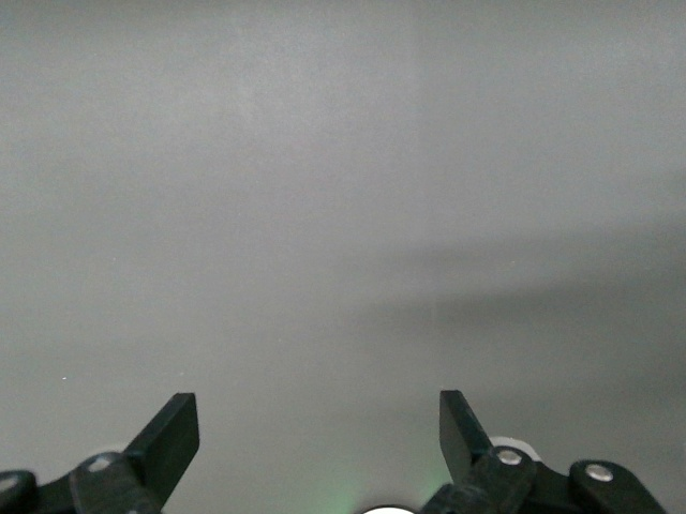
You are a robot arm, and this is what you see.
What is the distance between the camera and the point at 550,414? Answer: about 59.6 cm
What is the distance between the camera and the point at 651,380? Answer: about 57.4 cm
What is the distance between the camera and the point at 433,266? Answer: about 55.4 cm
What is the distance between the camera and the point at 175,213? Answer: about 55.7 cm
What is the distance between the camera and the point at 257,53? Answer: about 50.2 cm
